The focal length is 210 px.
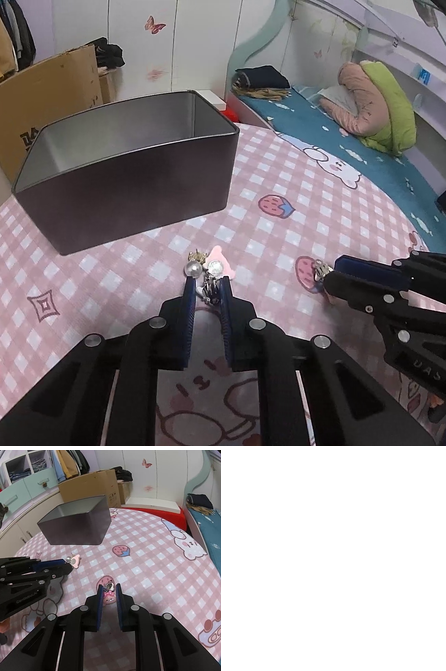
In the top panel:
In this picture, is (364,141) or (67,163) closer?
(67,163)

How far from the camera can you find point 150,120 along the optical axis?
17.5cm

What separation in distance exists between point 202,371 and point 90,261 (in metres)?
0.106

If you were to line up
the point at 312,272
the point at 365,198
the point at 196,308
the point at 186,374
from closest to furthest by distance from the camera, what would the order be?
the point at 186,374
the point at 196,308
the point at 312,272
the point at 365,198

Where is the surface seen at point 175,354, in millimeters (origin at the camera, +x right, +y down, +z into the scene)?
(-17, 47, 64)

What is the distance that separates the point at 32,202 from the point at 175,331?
0.347 feet

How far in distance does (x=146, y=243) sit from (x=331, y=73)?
6.784ft

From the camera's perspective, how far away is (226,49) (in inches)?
42.24

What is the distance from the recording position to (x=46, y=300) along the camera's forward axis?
104 mm

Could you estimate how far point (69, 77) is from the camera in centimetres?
40.4

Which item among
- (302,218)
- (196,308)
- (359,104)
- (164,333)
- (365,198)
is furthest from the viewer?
(359,104)

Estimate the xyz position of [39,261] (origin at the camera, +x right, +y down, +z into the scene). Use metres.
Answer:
(-0.145, 0.030, 0.119)

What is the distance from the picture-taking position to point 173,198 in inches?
5.44

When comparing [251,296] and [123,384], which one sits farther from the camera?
[251,296]

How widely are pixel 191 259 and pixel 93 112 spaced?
150 millimetres

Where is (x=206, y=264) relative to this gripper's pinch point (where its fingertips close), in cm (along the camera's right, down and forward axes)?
(-0.2, -1.1, 1.1)

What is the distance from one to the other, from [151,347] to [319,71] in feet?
6.646

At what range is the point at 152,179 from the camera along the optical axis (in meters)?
0.118

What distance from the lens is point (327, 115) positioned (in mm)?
1220

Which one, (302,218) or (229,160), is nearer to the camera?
(229,160)

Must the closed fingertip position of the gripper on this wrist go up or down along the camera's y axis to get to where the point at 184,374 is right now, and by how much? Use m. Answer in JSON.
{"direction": "down", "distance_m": 0.046}

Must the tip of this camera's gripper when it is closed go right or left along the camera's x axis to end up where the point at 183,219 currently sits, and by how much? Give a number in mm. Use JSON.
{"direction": "left", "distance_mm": 22}

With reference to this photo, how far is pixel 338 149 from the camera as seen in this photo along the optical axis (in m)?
0.915

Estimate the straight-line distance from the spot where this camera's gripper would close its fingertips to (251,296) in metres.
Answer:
0.028

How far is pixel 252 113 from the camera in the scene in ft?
3.566

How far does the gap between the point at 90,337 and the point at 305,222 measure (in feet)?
0.573

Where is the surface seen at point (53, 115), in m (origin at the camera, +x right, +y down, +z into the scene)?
(-0.561, -0.373, 0.471)
